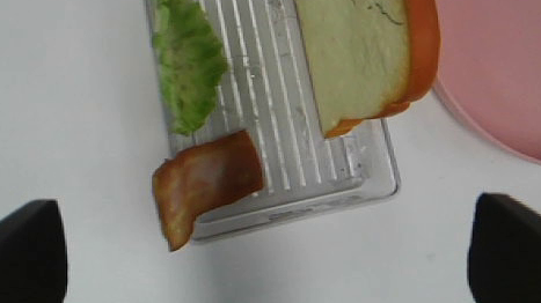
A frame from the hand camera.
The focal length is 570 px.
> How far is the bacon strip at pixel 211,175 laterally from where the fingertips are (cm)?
Left 3.3 cm
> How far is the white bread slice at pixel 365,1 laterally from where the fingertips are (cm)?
Right 5.6 cm
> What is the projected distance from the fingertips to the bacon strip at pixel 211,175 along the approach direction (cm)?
22.9 cm
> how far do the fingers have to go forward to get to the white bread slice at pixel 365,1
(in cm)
20.3 cm
